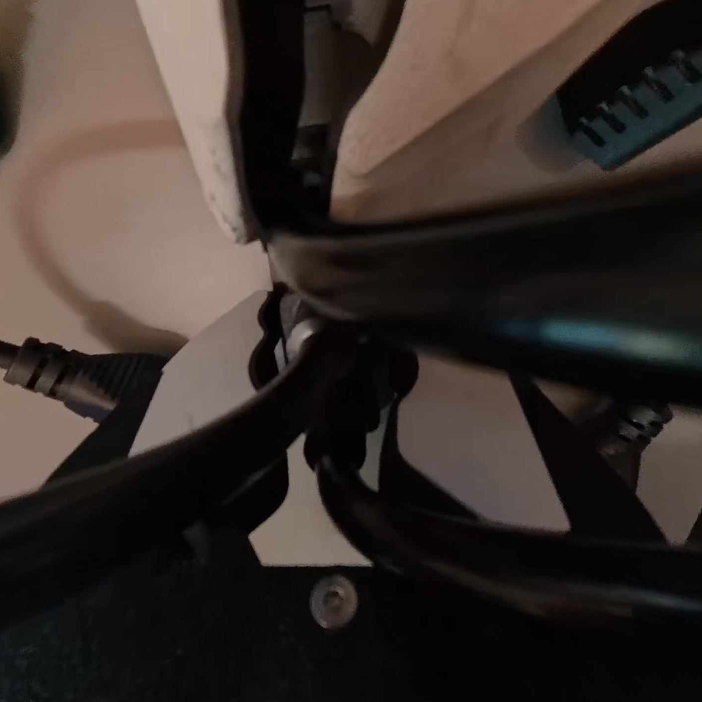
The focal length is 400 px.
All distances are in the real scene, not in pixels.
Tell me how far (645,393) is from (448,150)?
32mm

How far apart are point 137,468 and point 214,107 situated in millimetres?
48

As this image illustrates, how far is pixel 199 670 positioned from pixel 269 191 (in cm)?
5.9

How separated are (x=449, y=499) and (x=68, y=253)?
16.0cm

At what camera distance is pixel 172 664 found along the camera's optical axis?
0.04 meters

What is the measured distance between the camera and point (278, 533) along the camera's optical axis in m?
0.20

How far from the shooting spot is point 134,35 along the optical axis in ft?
0.39

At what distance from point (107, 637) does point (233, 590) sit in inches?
0.56

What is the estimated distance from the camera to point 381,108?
41 millimetres

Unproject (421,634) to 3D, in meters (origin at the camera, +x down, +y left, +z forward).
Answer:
(0.033, -0.008, 0.049)

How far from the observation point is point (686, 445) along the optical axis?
0.609 ft

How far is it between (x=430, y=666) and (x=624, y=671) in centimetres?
2.1

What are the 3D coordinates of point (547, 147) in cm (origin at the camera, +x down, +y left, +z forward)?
(-7.1, -6.8, 13.6)

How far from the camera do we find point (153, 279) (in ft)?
0.50

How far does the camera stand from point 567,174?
14.0 cm

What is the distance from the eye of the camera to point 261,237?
60mm

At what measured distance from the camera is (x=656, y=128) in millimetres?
112

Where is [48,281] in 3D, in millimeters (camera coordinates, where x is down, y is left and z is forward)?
(-28, 120, 151)
